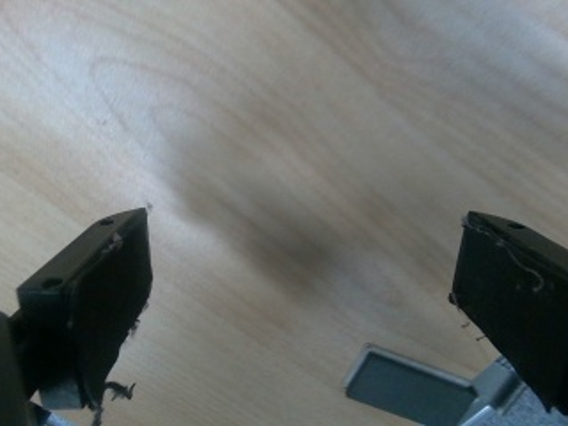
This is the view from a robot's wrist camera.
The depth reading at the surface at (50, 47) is 4 inches.
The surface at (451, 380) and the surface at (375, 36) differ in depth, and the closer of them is the surface at (375, 36).
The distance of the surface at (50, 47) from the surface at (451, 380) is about 7 inches.
